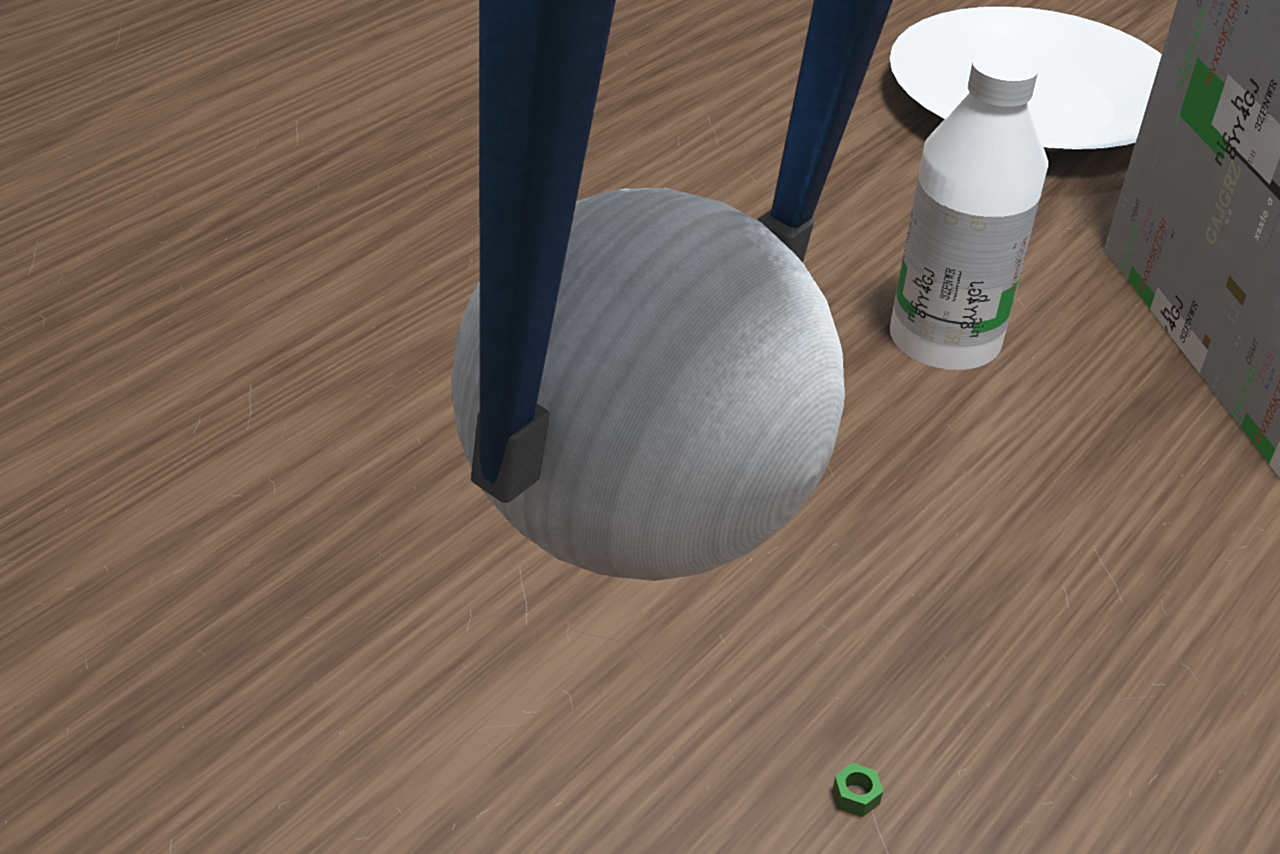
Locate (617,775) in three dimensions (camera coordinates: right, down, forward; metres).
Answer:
(-0.009, 0.132, 0.561)

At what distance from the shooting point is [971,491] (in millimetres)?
687

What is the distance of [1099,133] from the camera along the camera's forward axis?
934 mm

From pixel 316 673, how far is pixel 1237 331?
464 mm

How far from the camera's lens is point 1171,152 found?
2.502 feet

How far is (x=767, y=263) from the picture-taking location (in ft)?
0.766

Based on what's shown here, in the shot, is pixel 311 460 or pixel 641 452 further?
pixel 311 460

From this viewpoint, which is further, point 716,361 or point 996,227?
point 996,227

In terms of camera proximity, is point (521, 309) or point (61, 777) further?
point (61, 777)

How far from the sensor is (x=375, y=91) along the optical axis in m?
0.946

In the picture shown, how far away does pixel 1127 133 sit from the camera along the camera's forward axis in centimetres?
91.8

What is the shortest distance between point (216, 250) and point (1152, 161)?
0.504 metres

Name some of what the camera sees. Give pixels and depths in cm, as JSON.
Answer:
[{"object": "nut", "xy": [861, 780], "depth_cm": 55.9}, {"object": "bottle", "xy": [971, 219], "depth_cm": 69.6}]

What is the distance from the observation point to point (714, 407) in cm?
22.2

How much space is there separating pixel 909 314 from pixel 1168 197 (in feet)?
0.503

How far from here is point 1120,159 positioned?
0.919m

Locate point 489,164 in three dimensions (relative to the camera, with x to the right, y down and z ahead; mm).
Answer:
(-19, -32, 183)

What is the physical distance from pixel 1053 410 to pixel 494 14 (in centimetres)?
60.8
